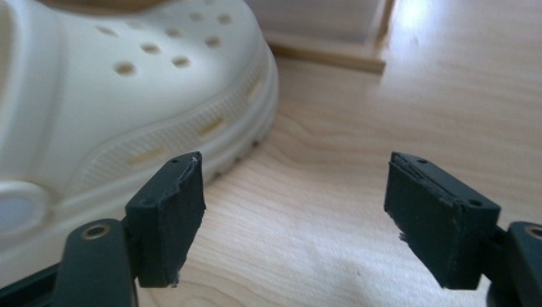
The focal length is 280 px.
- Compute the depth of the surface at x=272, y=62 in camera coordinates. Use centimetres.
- The camera sees the surface at x=272, y=62 at a depth of 19.4 centimetres.
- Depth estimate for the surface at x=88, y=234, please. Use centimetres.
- Relative to the camera, the surface at x=88, y=234 sits at a depth of 6.4 centimetres.
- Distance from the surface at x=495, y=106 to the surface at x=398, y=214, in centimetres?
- The Euclidean distance from the surface at x=398, y=214 to the surface at x=495, y=106 measures 15.8 centimetres.
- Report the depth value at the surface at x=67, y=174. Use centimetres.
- The camera is separated from the surface at x=67, y=174 by 11.7 centimetres.
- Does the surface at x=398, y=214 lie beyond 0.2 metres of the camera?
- Nope.
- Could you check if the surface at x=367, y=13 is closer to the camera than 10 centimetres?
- Nope.
